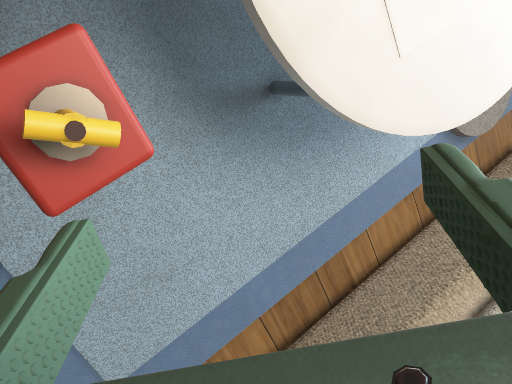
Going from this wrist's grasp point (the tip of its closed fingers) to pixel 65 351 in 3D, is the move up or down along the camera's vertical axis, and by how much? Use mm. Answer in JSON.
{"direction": "down", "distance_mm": 38}

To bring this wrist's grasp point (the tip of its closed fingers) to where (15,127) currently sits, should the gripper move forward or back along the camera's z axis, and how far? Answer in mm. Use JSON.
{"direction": "forward", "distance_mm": 228}

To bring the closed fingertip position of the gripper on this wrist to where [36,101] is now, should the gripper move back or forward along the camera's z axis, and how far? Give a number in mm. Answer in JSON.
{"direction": "forward", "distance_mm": 226}

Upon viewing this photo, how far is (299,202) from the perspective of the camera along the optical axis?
1.59 meters

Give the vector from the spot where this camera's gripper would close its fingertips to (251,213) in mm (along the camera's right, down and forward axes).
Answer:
(-15, 66, 1352)

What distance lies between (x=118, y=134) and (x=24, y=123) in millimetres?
68

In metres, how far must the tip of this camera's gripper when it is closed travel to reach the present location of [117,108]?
0.31

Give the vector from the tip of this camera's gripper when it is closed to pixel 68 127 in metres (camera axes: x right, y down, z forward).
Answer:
(-0.144, -0.055, 0.192)

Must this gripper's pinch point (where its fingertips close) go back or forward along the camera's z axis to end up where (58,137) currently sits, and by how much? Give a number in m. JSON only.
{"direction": "forward", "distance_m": 0.194}

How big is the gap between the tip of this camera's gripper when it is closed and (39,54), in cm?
31.3

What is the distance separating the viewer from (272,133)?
1.48 m

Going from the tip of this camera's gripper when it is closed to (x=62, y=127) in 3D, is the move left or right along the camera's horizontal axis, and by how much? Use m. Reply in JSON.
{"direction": "left", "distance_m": 0.148}

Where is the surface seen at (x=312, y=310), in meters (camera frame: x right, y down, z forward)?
(0.223, 0.468, 1.775)

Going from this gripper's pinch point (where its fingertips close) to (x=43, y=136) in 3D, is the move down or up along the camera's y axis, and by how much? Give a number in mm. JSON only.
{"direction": "up", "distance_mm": 48}

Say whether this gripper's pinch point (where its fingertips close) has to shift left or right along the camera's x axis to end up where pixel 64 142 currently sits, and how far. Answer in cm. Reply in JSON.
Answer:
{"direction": "left", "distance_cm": 15.0}

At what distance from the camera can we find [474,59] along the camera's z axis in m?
1.10

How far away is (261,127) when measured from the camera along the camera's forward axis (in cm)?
145.1

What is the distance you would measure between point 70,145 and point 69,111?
0.03 metres

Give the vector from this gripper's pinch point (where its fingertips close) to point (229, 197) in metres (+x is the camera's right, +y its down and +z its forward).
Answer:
(-0.085, 0.012, 1.297)
